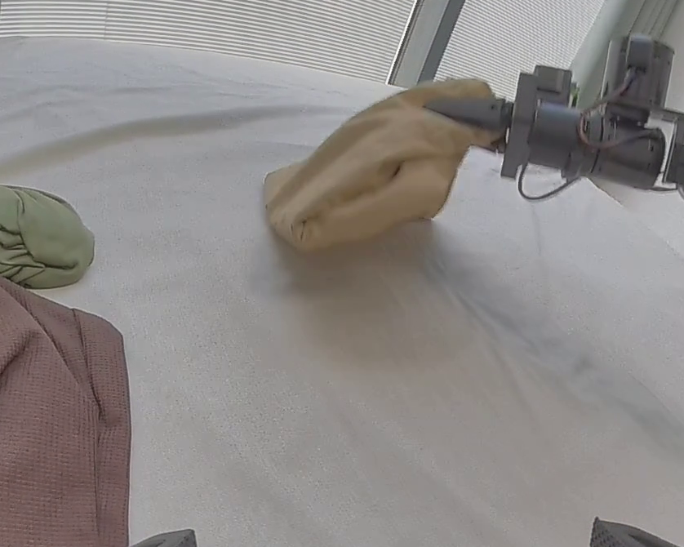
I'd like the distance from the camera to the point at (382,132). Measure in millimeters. 339 mm or so.
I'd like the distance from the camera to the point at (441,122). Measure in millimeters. 339 mm or so.
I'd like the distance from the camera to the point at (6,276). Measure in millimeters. 269 mm or so.
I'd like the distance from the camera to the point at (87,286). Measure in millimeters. 303 mm or so.
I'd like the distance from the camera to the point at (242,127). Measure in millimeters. 623 mm or so.
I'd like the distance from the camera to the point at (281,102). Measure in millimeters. 801 mm or so.
